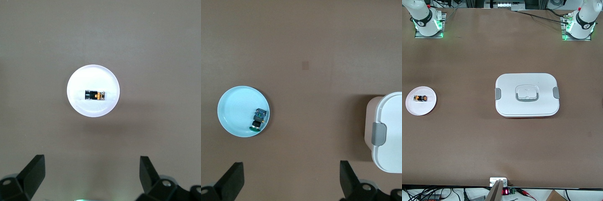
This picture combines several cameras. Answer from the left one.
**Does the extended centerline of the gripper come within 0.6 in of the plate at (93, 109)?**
no

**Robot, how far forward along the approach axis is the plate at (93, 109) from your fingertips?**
About 17.0 in along the axis.

